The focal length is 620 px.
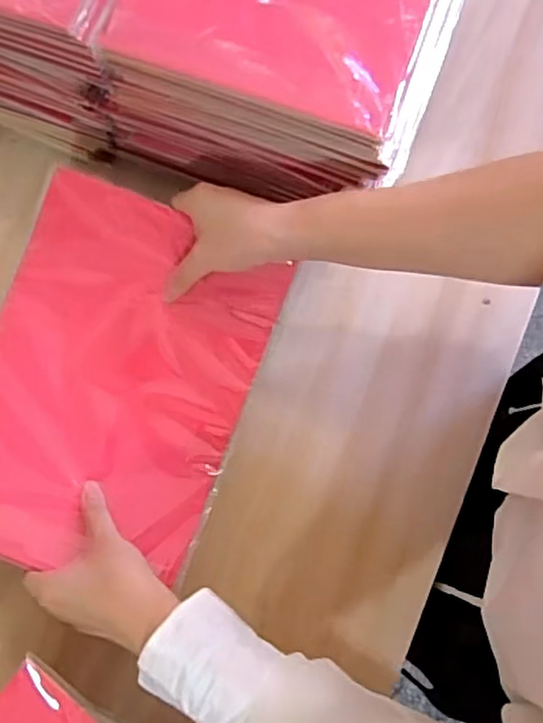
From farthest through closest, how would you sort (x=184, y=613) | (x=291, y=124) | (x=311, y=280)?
(x=311, y=280) > (x=291, y=124) > (x=184, y=613)

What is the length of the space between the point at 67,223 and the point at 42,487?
209 mm

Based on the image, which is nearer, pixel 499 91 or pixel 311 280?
pixel 311 280

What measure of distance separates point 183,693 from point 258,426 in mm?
236

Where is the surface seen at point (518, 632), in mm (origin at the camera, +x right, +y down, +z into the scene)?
(121, 136, 323)

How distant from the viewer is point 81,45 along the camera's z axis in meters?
0.449

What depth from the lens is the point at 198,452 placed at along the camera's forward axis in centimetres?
48.8

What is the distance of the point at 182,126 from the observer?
0.492 meters

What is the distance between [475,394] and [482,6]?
0.404m

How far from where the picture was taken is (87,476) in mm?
472

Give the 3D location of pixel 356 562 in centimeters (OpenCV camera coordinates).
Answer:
(6.7, 17.0, 53.0)

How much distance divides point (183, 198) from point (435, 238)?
193 millimetres

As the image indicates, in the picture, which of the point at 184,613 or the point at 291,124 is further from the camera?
the point at 291,124

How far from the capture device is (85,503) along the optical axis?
1.496 ft

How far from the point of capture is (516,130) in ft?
2.033

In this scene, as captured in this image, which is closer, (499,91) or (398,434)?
(398,434)

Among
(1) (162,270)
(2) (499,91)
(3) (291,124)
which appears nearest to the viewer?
(3) (291,124)

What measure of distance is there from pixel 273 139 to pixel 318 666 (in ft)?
1.199

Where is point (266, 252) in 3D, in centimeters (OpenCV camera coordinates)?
(-0.7, -7.8, 44.9)

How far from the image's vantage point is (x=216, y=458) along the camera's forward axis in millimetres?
489

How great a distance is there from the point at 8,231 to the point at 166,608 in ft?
1.263

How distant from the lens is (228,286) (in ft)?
1.635

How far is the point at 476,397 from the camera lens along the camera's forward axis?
560 mm
